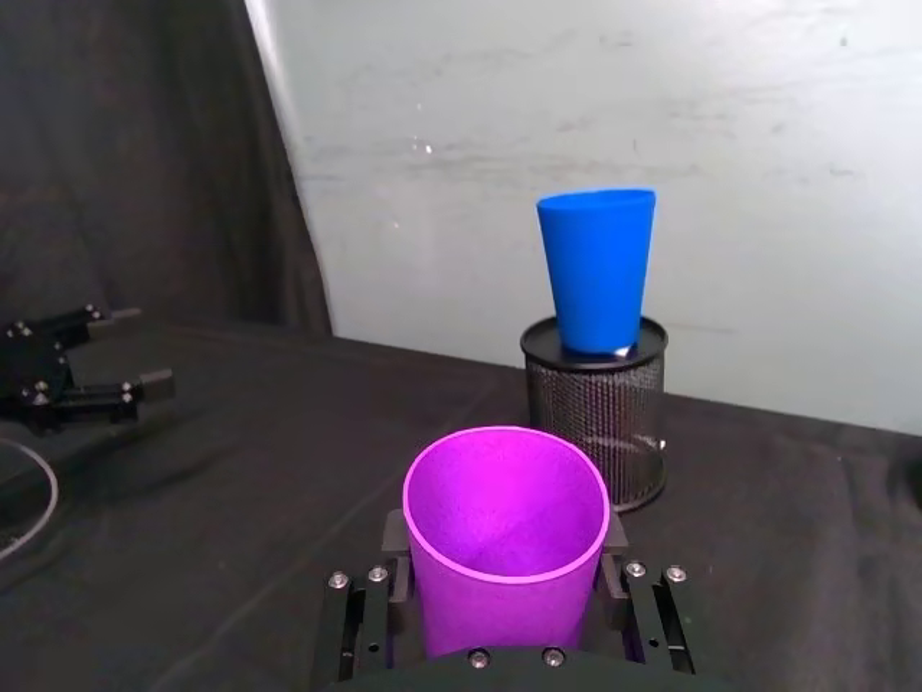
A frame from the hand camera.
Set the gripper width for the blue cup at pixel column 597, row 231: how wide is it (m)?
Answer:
I'd put it at 0.051 m.
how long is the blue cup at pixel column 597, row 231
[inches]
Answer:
It comes to about 3.8 in.
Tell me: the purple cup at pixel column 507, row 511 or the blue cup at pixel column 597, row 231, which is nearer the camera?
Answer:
The closer one is the purple cup.
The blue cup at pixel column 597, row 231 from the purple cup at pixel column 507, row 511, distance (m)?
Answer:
Roughly 0.166 m in a straight line.
